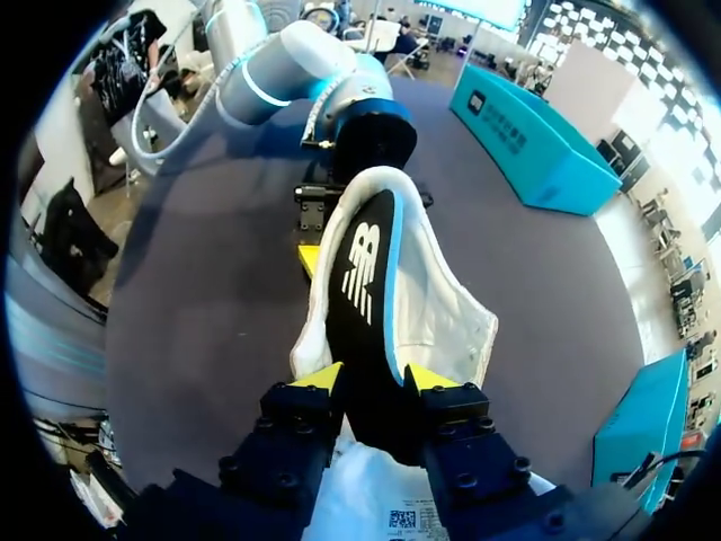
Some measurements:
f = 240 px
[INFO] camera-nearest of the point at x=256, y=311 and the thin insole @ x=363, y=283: thin insole @ x=363, y=283
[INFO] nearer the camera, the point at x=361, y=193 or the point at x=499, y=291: point at x=361, y=193
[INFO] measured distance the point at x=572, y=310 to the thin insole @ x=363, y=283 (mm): 334
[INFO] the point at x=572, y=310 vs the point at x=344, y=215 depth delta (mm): 123
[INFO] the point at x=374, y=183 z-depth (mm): 133
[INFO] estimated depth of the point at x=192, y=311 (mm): 184
